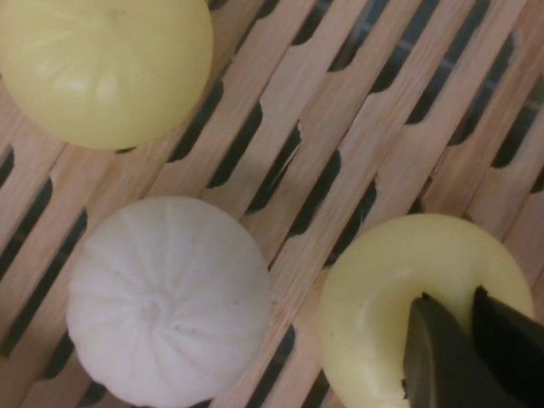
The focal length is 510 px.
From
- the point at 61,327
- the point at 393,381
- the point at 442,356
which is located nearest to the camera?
the point at 442,356

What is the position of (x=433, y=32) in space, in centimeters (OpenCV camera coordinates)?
(5.2, -5.5, 16.9)

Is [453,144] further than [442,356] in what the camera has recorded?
Yes

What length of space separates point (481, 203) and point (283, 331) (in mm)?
74

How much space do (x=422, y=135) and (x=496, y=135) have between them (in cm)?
2.4

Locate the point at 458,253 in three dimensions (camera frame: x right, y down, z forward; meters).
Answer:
(0.045, 0.012, 0.126)

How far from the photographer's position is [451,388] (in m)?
0.081

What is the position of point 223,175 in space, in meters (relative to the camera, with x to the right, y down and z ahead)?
(-0.015, -0.009, 0.160)

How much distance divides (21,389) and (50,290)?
3.0 centimetres

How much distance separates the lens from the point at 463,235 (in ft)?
0.429

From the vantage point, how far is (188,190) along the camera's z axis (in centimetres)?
15.7

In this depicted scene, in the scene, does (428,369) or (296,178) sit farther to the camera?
(296,178)

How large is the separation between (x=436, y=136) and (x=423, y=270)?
0.189ft

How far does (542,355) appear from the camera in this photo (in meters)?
0.099

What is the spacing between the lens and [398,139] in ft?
0.541

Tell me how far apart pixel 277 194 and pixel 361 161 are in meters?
0.028

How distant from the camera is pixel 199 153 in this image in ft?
0.521

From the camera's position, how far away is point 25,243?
153 mm

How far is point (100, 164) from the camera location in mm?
154

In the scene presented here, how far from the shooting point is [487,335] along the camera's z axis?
0.116 metres

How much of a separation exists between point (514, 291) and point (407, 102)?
0.067m

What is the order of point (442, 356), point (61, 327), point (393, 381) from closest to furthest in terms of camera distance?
point (442, 356)
point (393, 381)
point (61, 327)

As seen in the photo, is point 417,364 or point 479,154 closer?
point 417,364
